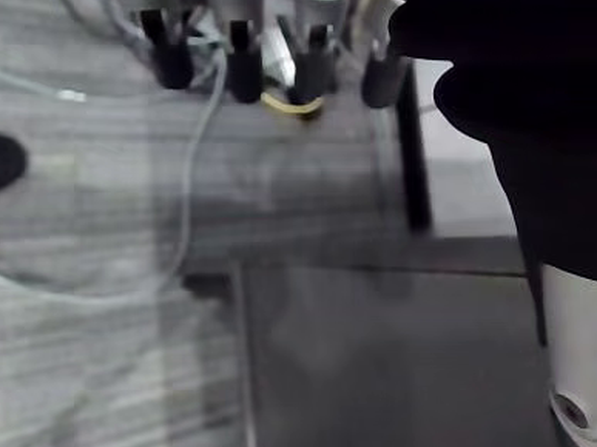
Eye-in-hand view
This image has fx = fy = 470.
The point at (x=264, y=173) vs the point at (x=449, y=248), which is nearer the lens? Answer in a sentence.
Of the two, the point at (x=264, y=173) and the point at (x=449, y=248), the one nearest the camera is the point at (x=449, y=248).
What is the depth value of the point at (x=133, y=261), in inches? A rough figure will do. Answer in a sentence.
Looking through the camera, the point at (x=133, y=261) is about 23 inches away.
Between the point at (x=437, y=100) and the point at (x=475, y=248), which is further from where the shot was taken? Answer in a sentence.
Checking the point at (x=475, y=248) against the point at (x=437, y=100), the farther from the camera turns out to be the point at (x=475, y=248).
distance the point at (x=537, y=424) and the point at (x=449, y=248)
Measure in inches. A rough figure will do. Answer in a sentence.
distance from the point at (x=537, y=424) to the point at (x=449, y=248) is roughly 3 inches
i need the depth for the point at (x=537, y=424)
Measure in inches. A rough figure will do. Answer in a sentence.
The picture puts the point at (x=537, y=424) at a depth of 7 inches.
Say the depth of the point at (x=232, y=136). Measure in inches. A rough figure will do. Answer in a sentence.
The distance between the camera and the point at (x=232, y=136) comes out to 26 inches.
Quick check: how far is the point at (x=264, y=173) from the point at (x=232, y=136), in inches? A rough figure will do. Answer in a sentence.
The straight-line distance between the point at (x=264, y=173) and the point at (x=232, y=136) is 3 inches.
